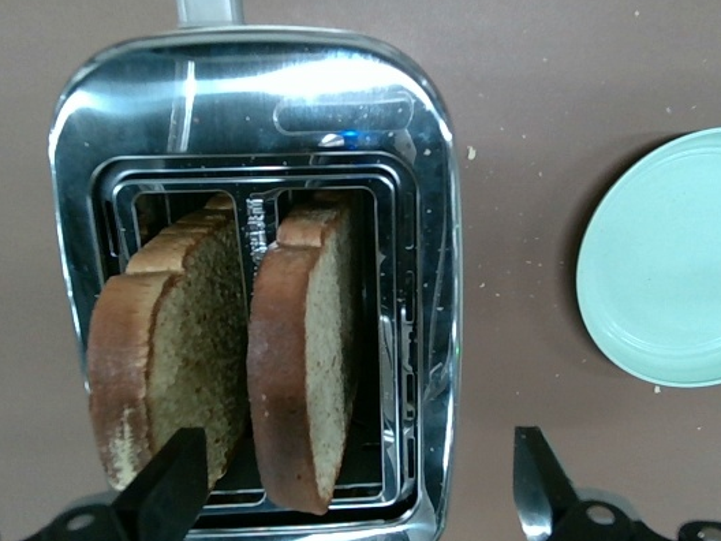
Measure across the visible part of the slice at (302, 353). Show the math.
True size ≈ 10.9 cm
Endpoints: (295, 509), (309, 202)
Apparent size = √((309 - 295)² + (509 - 202)²) = 307 px
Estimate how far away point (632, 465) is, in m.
0.454
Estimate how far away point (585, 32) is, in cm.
35.7
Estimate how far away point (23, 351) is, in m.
0.398
